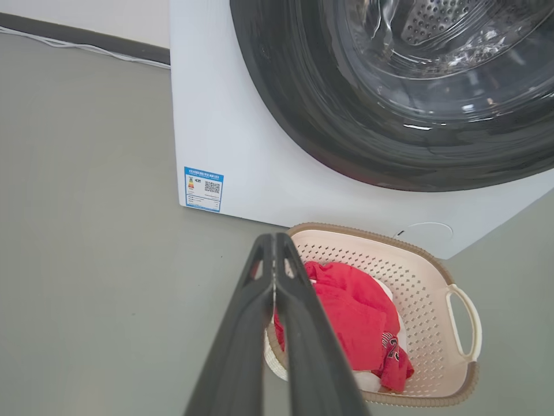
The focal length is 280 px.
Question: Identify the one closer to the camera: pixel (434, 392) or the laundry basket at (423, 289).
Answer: pixel (434, 392)

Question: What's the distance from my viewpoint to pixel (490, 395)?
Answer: 0.514 meters

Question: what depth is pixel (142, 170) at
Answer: 0.612 meters

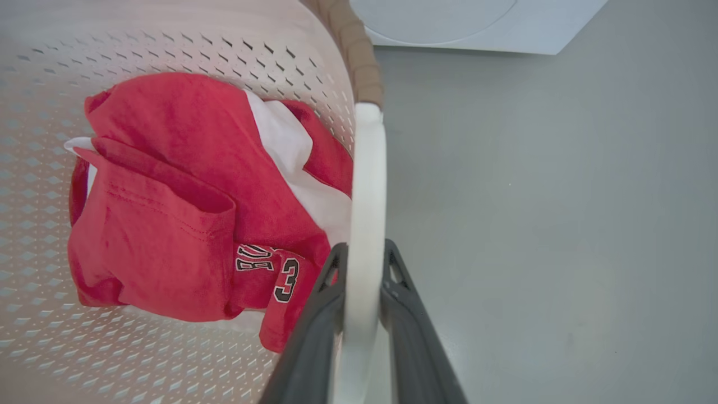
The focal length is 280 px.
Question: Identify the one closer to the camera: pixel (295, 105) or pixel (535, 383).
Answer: pixel (295, 105)

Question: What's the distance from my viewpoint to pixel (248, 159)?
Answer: 0.163 meters

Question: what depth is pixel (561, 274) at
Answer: 0.208 meters

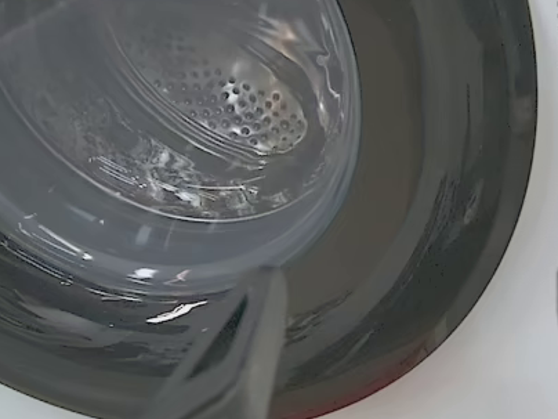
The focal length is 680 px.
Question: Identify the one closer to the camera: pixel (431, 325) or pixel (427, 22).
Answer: pixel (427, 22)

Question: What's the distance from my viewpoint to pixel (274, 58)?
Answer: 0.461 meters

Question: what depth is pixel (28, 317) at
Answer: 0.557 meters

